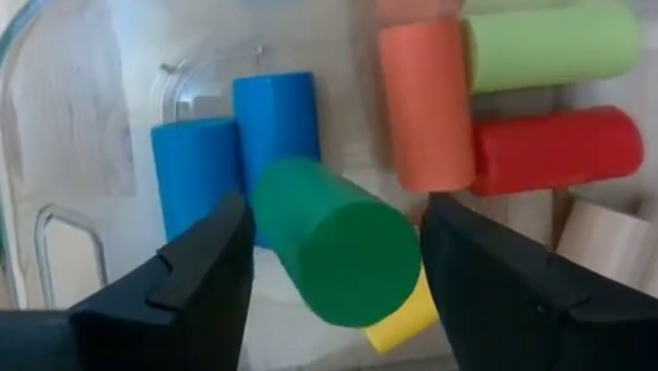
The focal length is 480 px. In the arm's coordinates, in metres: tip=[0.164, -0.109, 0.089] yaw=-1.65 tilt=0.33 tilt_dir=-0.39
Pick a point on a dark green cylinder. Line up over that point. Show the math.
Dark green cylinder: pixel (334, 239)
Where the gripper would land: (335, 218)
Gap right in the picture ≈ -0.002 m
Gap up in the picture ≈ -0.004 m
Picture right, in the arm's axes = (cos(yaw), sin(yaw)) = (cos(-1.65), sin(-1.65)) = (-0.079, -0.997)
Picture up, in the arm's axes = (-sin(yaw), cos(yaw)) = (0.997, -0.079)
Move = gap right × picture right + gap up × picture up = -0.002 × (-0.079, -0.997) + (-0.004) × (0.997, -0.079) = (-0.004, 0.002) m
Target = tip + move = (0.164, -0.109) + (-0.004, 0.002) = (0.160, -0.107) m
Distance to move = √((-0.004)² + 0.002²) = 0.004 m
Lined up to begin with (within 0.02 m)? 0.004 < 0.02, so yes
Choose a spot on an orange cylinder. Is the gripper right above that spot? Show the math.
Orange cylinder: pixel (425, 100)
Where the gripper would land: (335, 218)
Gap right in the picture ≈ 0.044 m
Gap up in the picture ≈ 0.029 m
Picture right, in the arm's axes = (cos(yaw), sin(yaw)) = (cos(-1.65), sin(-1.65)) = (-0.079, -0.997)
Picture up, in the arm's axes = (-sin(yaw), cos(yaw)) = (0.997, -0.079)
Move = gap right × picture right + gap up × picture up = 0.044 × (-0.079, -0.997) + 0.029 × (0.997, -0.079) = (0.025, -0.046) m
Target = tip + move = (0.164, -0.109) + (0.025, -0.046) = (0.189, -0.155) m
Distance to move = √(0.025² + (-0.046)²) = 0.052 m
Lined up (within 0.02 m)? 0.052 ≥ 0.02, so no
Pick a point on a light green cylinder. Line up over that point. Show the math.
Light green cylinder: pixel (551, 46)
Where the gripper would land: (335, 218)
Gap right in the picture ≈ 0.091 m
Gap up in the picture ≈ 0.048 m
Picture right, in the arm's axes = (cos(yaw), sin(yaw)) = (cos(-1.65), sin(-1.65)) = (-0.079, -0.997)
Picture up, in the arm's axes = (-sin(yaw), cos(yaw)) = (0.997, -0.079)
Move = gap right × picture right + gap up × picture up = 0.091 × (-0.079, -0.997) + 0.048 × (0.997, -0.079) = (0.041, -0.095) m
Target = tip + move = (0.164, -0.109) + (0.041, -0.095) = (0.205, -0.204) m
Distance to move = √(0.041² + (-0.095)²) = 0.103 m
Lined up to begin with (within 0.02 m)? 0.103 ≥ 0.02, so no
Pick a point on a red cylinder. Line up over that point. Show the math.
Red cylinder: pixel (551, 150)
Where the gripper would land: (335, 218)
Gap right in the picture ≈ 0.092 m
Gap up in the picture ≈ 0.010 m
Picture right, in the arm's axes = (cos(yaw), sin(yaw)) = (cos(-1.65), sin(-1.65)) = (-0.079, -0.997)
Picture up, in the arm's axes = (-sin(yaw), cos(yaw)) = (0.997, -0.079)
Move = gap right × picture right + gap up × picture up = 0.092 × (-0.079, -0.997) + 0.010 × (0.997, -0.079) = (0.003, -0.093) m
Target = tip + move = (0.164, -0.109) + (0.003, -0.093) = (0.167, -0.202) m
Distance to move = √(0.003² + (-0.093)²) = 0.093 m
Lined up to begin with (within 0.02 m)? 0.093 ≥ 0.02, so no
